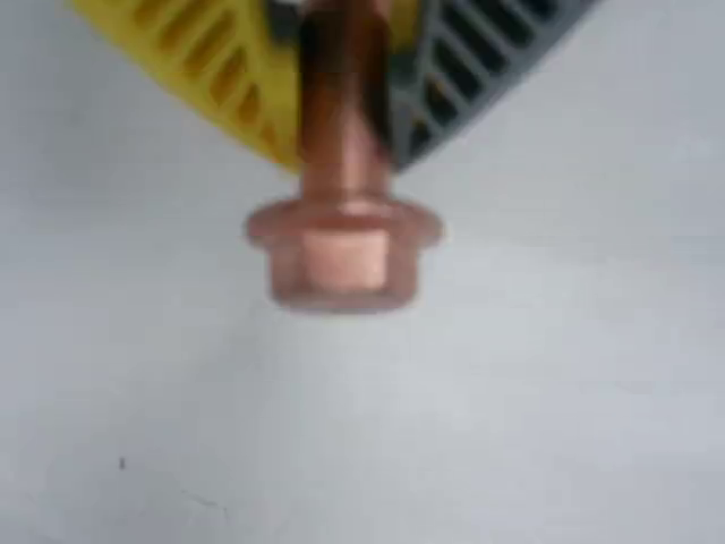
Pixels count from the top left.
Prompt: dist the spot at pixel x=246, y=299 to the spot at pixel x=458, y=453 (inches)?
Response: Around 4.2 inches, point to point.

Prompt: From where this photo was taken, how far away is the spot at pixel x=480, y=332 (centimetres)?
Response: Roughly 20.3 centimetres from the viewpoint.

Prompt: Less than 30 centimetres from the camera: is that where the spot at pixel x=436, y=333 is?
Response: Yes

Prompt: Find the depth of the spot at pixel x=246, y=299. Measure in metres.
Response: 0.220 metres.

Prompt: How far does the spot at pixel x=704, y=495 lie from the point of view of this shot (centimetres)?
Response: 16.6 centimetres or so.

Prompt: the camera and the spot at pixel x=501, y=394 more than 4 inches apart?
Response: Yes

